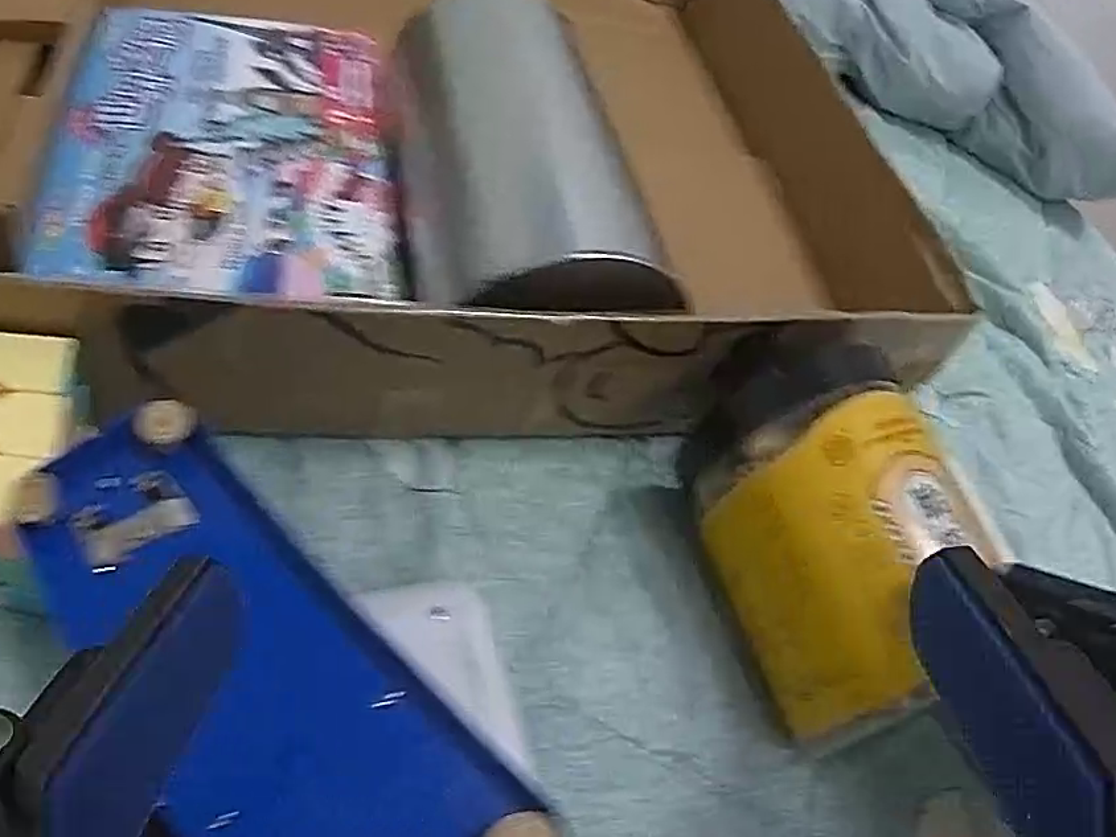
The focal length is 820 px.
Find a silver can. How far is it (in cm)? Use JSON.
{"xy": [518, 156], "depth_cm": 25.5}
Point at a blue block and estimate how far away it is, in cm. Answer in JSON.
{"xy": [280, 698], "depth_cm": 14.4}
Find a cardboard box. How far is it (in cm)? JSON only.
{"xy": [439, 368], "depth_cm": 24.1}
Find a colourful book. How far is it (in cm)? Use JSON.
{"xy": [228, 156], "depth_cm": 27.3}
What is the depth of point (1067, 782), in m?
0.06
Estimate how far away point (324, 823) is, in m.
0.13
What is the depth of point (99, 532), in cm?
15.4
